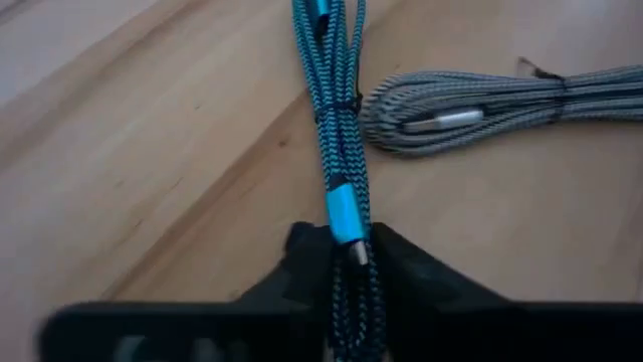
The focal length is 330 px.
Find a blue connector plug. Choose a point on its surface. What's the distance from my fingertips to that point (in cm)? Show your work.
Where the fingertips would meet: pixel (354, 241), depth: about 11.0 cm
Blue connector plug: pixel (342, 213), depth: about 9.6 cm
Forward = object depth - fingertip depth = 9.6 - 11.0 = -1.4 cm
Right of the fingertips: about -0.5 cm
Down from the fingertips: about -1.0 cm
Total distance = sqrt(forward^2 + right^2 + down^2) = sqrt((-1.4)^2 + (-0.5)^2 + (-1.0)^2) = 1.8 cm
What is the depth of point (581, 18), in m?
0.14
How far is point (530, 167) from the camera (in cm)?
11.6
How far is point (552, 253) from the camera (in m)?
0.10
